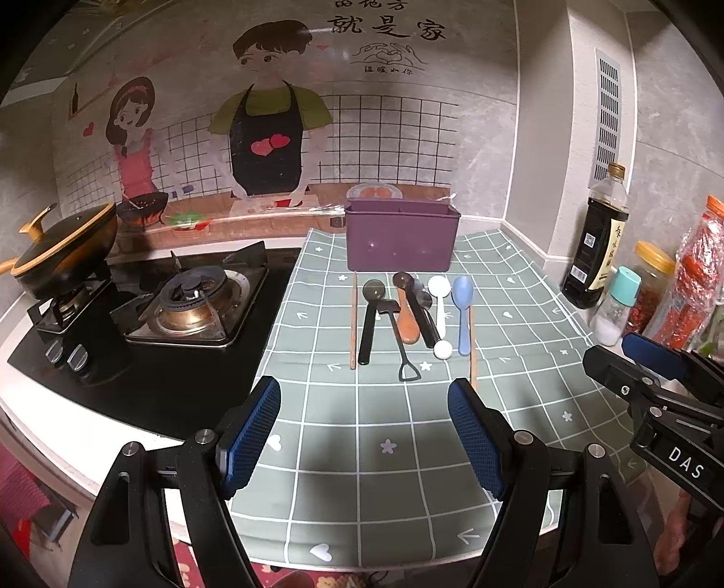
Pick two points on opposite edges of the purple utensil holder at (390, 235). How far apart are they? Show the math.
True size: about 18.0 cm
Edges: (346, 235), (455, 236)
Size in the image = sqrt((455 - 346)^2 + (236 - 235)^2) = 109 px
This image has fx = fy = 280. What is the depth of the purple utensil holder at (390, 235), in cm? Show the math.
Depth = focal length * true size / size in the image = 280 * 18.0 / 109 = 46.2 cm
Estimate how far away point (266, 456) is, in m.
0.20
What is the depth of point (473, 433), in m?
0.08
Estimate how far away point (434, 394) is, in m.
0.27
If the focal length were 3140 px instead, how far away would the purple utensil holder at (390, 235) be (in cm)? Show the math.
Depth = focal length * true size / size in the image = 3140 * 18.0 / 109 = 518.5 cm
